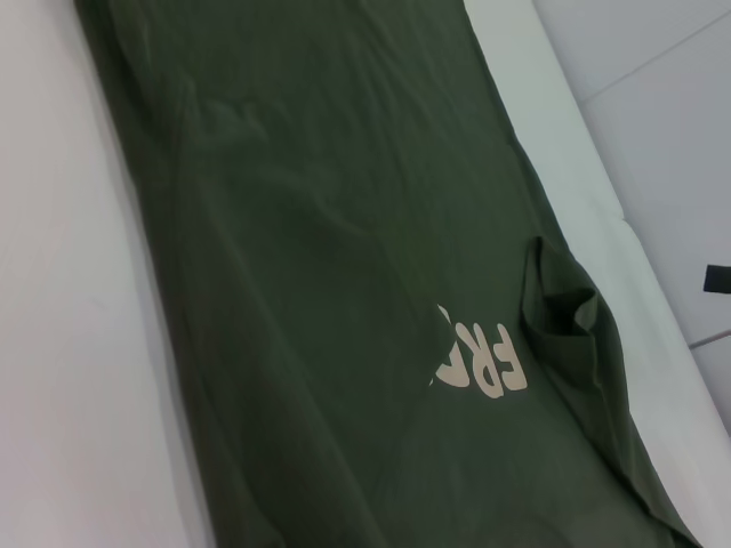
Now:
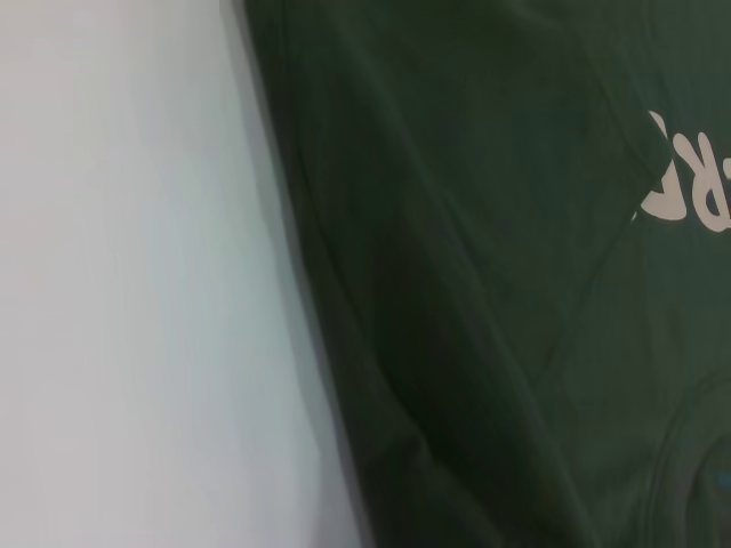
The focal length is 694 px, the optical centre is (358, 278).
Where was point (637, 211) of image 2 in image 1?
[434, 378]
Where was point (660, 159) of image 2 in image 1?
[447, 340]
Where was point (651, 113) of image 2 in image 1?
[438, 306]
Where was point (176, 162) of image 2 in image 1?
[82, 319]
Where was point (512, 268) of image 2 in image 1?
[342, 416]
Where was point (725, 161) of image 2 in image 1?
[495, 345]
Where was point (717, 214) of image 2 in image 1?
[492, 384]
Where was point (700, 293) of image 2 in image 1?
[485, 446]
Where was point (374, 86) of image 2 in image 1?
[236, 270]
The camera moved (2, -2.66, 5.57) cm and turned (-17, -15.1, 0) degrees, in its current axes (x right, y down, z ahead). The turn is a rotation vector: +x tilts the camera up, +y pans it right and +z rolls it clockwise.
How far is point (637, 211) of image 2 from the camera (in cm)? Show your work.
Match in image 1: (434, 378)
Lens distortion: small
Without the rotation = (434, 378) rotated by (17, 15.1, 0) degrees = (631, 169)
Disparity in y = 169 - 211 = -42 px
Pixels from centre = 169 - 278 = -109 px
Depth = (focal length · move down - pixels from centre · move ahead) / disparity = (694 · (-2.66) - (-109) · 5.57) / (-42) = (-1846.04 - (-607.13)) / (-42) = -1238.91 / (-42) = 29.5 cm
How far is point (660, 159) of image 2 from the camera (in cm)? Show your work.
Match in image 1: (447, 340)
Lens distortion: small
Without the rotation = (447, 340) rotated by (17, 15.1, 0) degrees = (649, 127)
Disparity in y = 127 - 159 = -32 px
Pixels from centre = 127 - 278 = -151 px
Depth = (focal length · move down - pixels from centre · move ahead) / disparity = (694 · (-2.66) - (-151) · 5.57) / (-32) = (-1846.04 - (-841.07)) / (-32) = -1004.97 / (-32) = 31.4 cm
